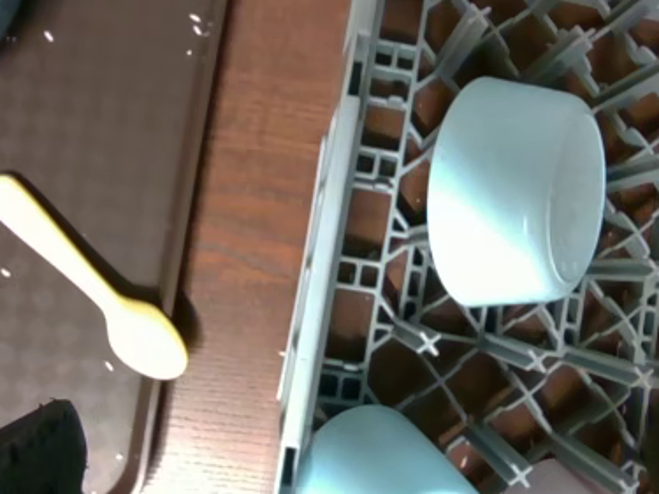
[request] The point at (x=441, y=187) — depth? Tell me briefly.
[reply] Roughly 24.8 cm from the viewpoint.
[request] For this image, determine the depth of the point at (x=658, y=167). Tell me briefly.
[reply] The camera is 27.8 cm from the point at (x=658, y=167).
[request] depth from camera for the point at (x=252, y=94)
Tell me briefly.
[reply] About 35.7 cm from the camera.
[request] Along the viewing direction, how far away is the point at (x=556, y=34)? Tell me briefly.
[reply] About 35.1 cm.
